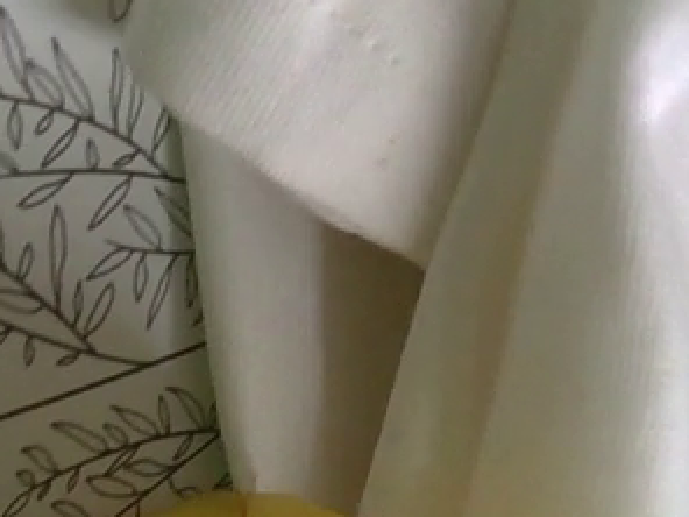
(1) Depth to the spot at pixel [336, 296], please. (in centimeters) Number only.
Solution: 10.4
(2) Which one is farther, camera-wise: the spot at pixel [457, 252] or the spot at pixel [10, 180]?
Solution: spot at pixel [457, 252]
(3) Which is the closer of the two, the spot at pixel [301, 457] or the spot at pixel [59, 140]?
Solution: spot at pixel [59, 140]
